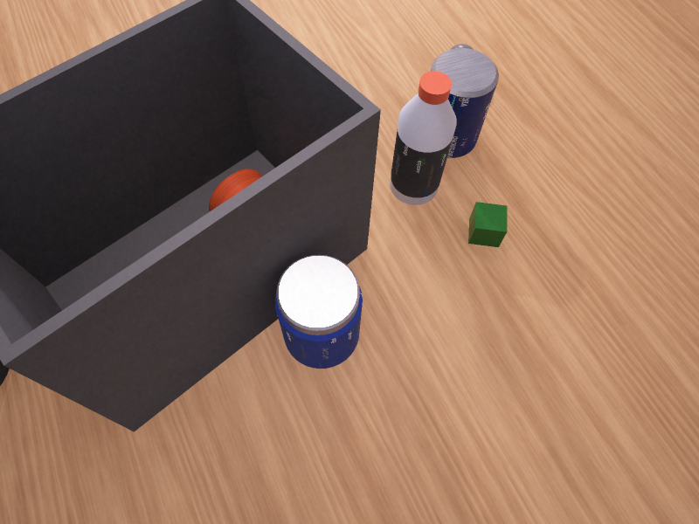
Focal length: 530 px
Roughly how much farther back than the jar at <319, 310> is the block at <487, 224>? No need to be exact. 13 centimetres
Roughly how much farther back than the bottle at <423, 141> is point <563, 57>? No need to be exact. 22 centimetres
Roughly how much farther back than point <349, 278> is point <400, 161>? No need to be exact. 11 centimetres
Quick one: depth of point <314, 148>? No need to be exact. 38 centimetres
